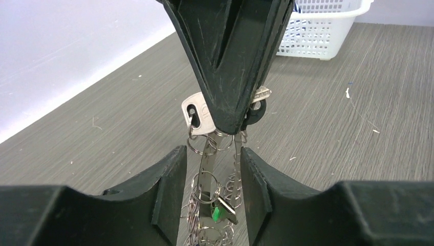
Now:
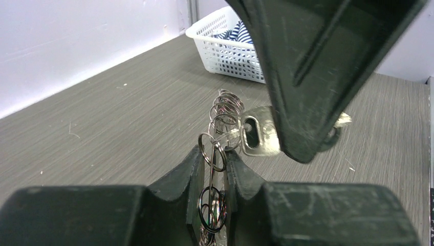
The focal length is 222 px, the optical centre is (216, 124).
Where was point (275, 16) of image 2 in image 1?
moved
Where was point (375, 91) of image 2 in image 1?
[406, 46]
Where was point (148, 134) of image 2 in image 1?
[162, 118]
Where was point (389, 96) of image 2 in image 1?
[423, 47]
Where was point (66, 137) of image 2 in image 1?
[90, 130]
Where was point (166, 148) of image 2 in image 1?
[180, 130]
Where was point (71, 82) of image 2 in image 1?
[92, 80]
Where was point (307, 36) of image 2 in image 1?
moved
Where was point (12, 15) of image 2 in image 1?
[33, 25]
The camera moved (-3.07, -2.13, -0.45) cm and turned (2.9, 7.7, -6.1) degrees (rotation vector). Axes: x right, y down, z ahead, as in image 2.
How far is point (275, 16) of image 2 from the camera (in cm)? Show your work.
In image 1: it moved, so can't triangulate
Estimated depth ~ 9.3 cm
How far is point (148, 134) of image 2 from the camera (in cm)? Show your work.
In image 1: (162, 118)
Lens distortion: small
Corrected for the turn = (162, 118) rotated by (-2.9, -7.7, 6.1) degrees = (130, 122)
Disparity in x = 130 - 148 = -18 px
Pixels from centre = 130 - 216 = -86 px
Depth = (focal length * move right - pixels from centre * move ahead) / disparity = (222 * (-3.07) - (-86) * (-0.45)) / (-18) = (-681.54 - 38.7) / (-18) = -720.24 / (-18) = 40.0 cm
